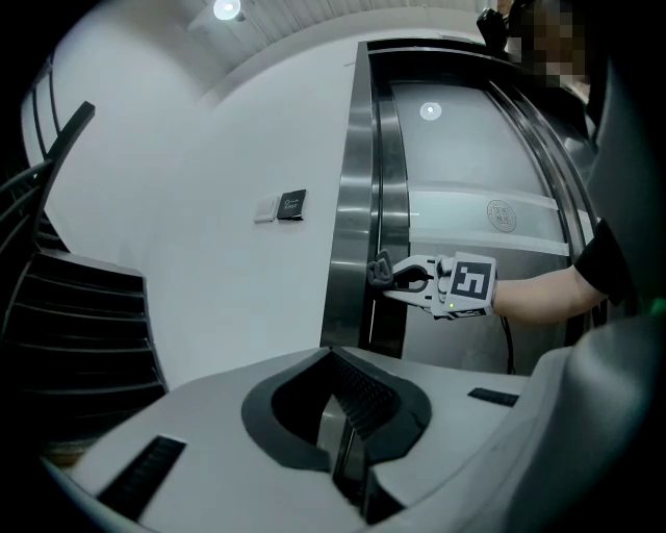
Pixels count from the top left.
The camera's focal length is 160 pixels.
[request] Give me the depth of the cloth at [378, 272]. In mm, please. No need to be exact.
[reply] about 286 millimetres
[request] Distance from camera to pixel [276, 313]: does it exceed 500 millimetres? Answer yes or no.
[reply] no
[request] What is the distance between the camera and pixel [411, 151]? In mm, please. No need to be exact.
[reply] about 523 millimetres
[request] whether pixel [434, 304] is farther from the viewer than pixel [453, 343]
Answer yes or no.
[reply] no
